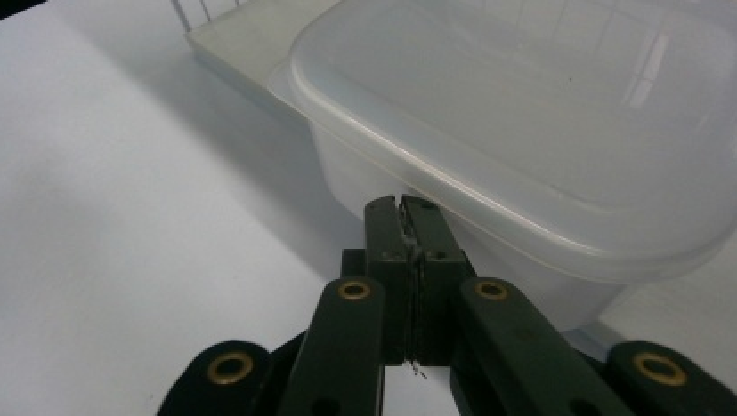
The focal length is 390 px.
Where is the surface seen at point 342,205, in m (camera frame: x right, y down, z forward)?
(-0.012, -0.001, 0.183)

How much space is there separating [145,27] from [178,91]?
0.295 feet

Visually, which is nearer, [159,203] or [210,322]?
[210,322]

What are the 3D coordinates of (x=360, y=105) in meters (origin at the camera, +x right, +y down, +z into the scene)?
(-0.002, -0.025, 0.096)

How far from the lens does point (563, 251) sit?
7.7 cm

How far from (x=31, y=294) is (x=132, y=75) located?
15.3 cm

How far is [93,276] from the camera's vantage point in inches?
6.81

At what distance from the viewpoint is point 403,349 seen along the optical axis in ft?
0.26

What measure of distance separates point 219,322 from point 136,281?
46mm

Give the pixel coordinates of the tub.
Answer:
[524,134]

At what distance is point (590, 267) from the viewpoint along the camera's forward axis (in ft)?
0.25

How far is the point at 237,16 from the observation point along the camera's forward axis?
0.26m

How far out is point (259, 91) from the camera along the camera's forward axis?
22.0cm

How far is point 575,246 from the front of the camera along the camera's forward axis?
0.08 metres

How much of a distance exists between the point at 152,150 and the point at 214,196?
5.6 centimetres

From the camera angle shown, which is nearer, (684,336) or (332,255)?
(684,336)

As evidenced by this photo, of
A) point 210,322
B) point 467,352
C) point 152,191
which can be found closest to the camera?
point 467,352

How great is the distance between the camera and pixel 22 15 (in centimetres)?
30.7
